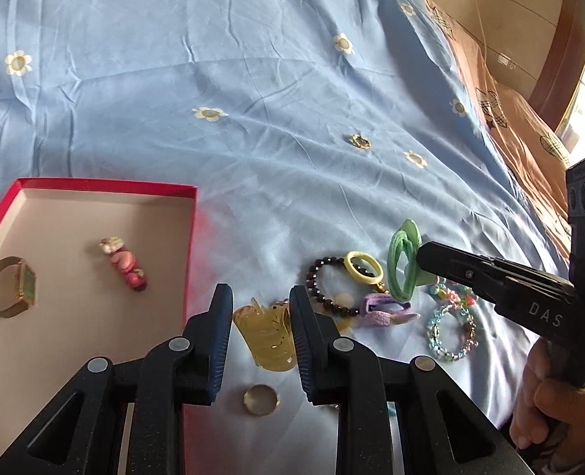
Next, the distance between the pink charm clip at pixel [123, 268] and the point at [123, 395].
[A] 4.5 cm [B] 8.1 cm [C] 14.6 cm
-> [C] 14.6 cm
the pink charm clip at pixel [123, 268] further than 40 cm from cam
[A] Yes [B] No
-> [B] No
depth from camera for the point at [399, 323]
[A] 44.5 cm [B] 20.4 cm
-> [B] 20.4 cm
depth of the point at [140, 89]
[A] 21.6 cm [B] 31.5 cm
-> [B] 31.5 cm
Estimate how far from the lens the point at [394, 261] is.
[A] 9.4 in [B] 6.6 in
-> [B] 6.6 in
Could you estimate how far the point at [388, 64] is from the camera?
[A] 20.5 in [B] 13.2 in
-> [A] 20.5 in
